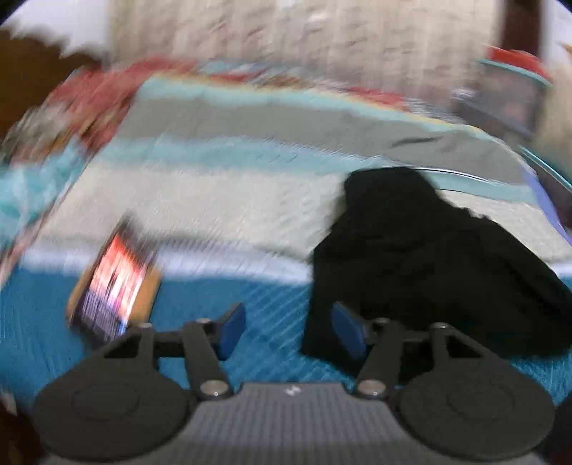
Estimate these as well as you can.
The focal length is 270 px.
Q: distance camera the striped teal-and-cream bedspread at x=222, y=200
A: Seen from the camera, the striped teal-and-cream bedspread at x=222, y=200 lies at a depth of 41.9 cm.
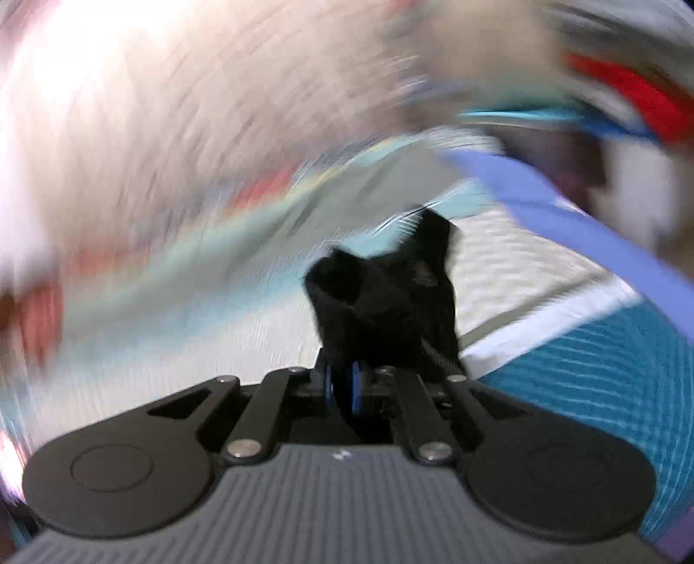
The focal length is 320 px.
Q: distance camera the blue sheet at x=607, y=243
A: Seen from the camera, the blue sheet at x=607, y=243 lies at a depth of 31.5 cm.
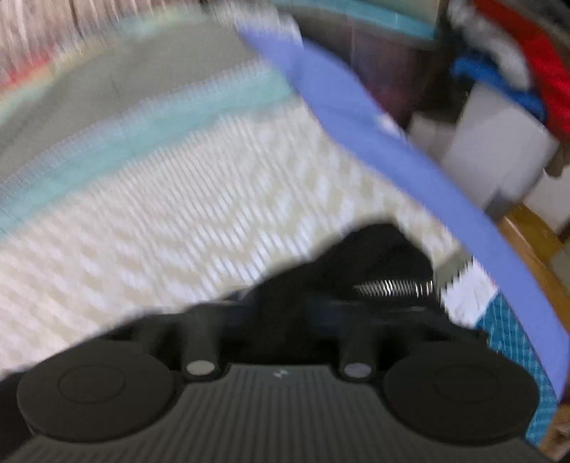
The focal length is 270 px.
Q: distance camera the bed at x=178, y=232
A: Seen from the camera, the bed at x=178, y=232 lies at a depth of 19.0 cm.
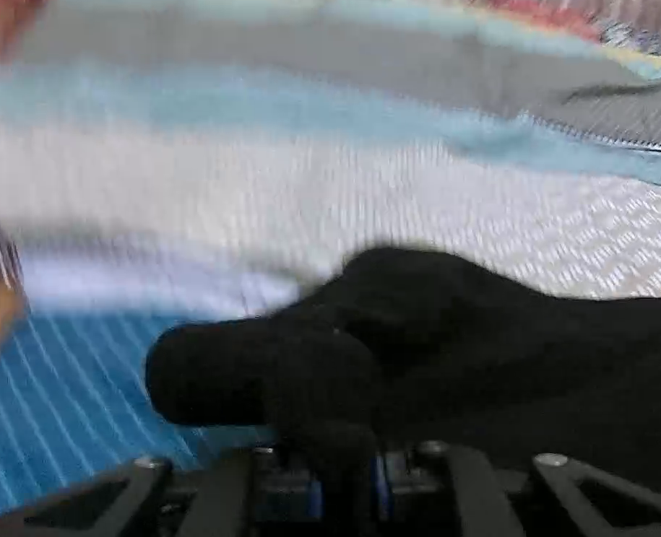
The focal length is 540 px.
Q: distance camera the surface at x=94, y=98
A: Seen from the camera, the surface at x=94, y=98 lies at a depth of 57.7 cm.
